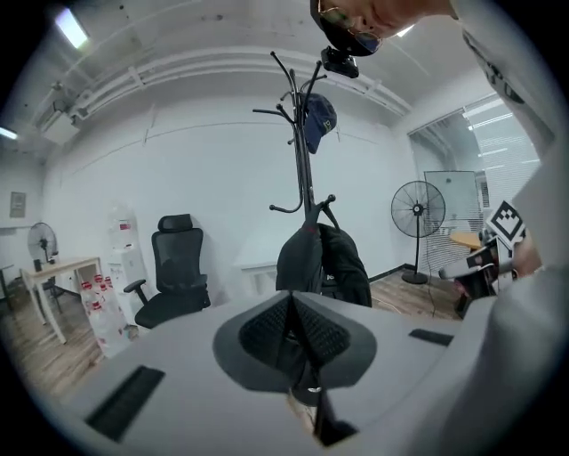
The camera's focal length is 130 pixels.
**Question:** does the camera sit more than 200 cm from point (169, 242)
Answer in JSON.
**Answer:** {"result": false}

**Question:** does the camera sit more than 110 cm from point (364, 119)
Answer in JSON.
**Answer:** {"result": true}

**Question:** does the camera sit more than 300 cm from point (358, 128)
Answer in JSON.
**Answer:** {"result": false}

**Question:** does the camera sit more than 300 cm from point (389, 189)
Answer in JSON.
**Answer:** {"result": false}

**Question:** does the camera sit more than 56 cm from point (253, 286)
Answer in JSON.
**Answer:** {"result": true}

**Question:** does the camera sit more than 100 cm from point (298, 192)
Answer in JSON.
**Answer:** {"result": true}

